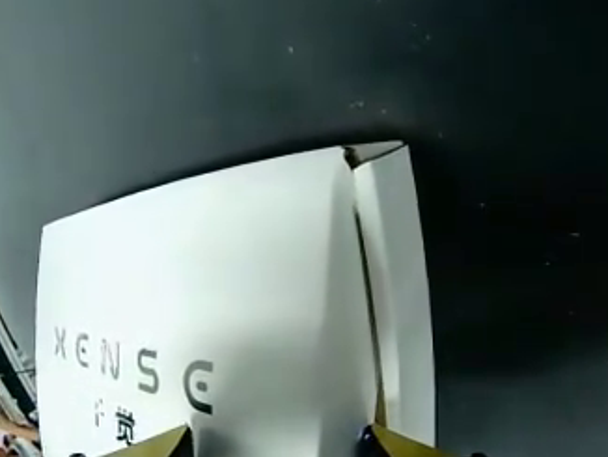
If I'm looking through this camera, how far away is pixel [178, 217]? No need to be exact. About 13 centimeters
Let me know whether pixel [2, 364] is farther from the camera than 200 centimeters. No
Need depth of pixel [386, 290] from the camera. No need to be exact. About 11 centimeters
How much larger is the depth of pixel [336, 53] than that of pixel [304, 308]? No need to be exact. About 2 centimeters
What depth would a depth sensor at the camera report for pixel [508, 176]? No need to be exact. About 11 centimeters
